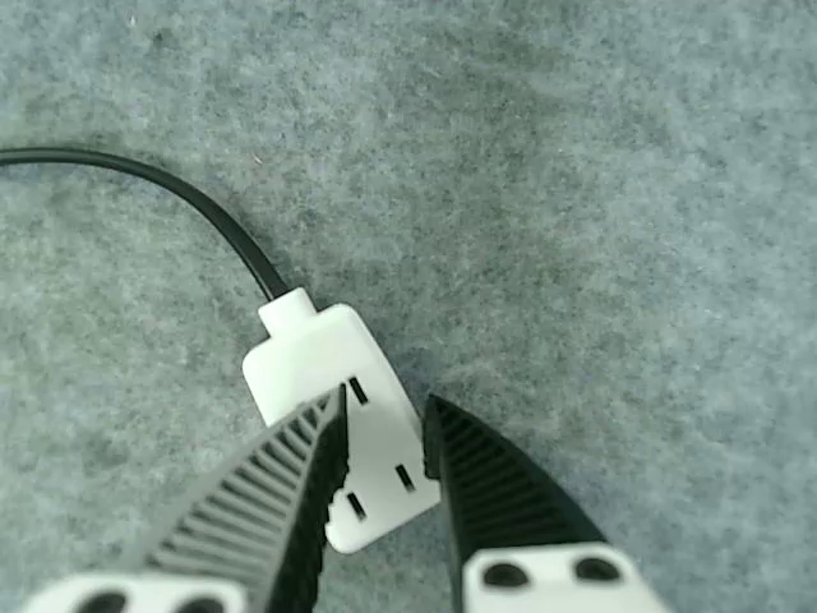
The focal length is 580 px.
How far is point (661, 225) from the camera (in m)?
0.154
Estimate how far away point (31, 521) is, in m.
0.131
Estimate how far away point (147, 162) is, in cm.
13.2
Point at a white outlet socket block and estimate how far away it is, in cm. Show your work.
Location: (327, 359)
Opposite edges: (276, 299), (400, 525)
Span in pixels = √((400 - 276)² + (525 - 299)²) = 258 px
Actual span ≈ 5.8 cm
Depth = focal length × actual span / span in pixels = 580 × 5.8 / 258 = 13.0 cm
